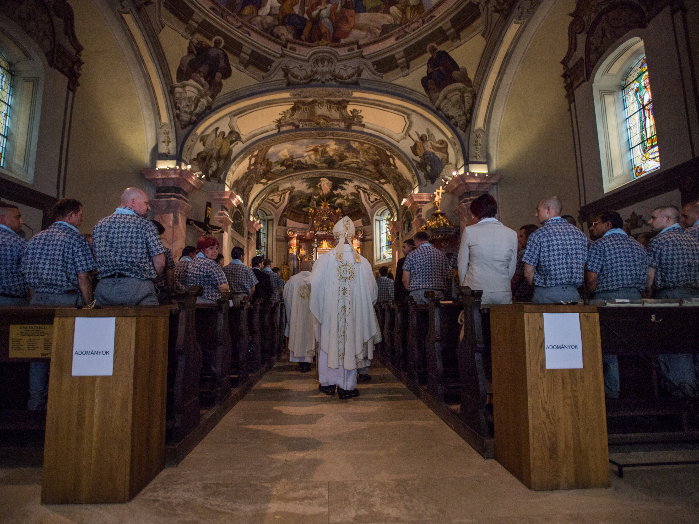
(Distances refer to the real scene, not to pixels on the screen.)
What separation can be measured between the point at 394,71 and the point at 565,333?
409 inches

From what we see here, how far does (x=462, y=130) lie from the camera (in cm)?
1111

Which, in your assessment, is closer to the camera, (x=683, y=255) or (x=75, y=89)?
(x=683, y=255)

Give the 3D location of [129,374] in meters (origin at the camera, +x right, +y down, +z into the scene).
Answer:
(-1.04, 0.53, 1.99)

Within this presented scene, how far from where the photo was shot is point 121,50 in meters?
9.09

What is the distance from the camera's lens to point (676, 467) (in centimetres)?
237

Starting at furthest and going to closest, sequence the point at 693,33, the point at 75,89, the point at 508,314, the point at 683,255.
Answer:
1. the point at 75,89
2. the point at 693,33
3. the point at 683,255
4. the point at 508,314

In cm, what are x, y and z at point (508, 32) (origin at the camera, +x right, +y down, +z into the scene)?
(336, -486, 916)

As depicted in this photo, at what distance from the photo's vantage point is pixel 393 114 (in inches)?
481

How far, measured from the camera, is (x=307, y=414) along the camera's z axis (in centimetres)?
360

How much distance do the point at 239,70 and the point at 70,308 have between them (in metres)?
10.2

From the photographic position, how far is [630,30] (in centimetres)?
664

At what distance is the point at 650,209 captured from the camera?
6.27m

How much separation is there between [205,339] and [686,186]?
6.01 meters

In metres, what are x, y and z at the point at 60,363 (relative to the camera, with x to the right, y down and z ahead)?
(-1.35, 0.47, 1.98)

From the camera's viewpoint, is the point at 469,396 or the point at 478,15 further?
the point at 478,15

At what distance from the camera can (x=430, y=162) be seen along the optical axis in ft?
41.7

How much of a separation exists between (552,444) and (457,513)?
0.61m

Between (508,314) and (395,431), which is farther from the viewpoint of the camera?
(395,431)

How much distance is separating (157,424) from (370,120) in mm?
12002

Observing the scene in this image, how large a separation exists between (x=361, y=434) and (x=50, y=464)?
1819mm

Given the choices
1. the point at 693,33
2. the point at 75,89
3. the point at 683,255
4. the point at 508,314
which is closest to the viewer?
the point at 508,314

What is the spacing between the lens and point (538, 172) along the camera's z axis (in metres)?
9.32
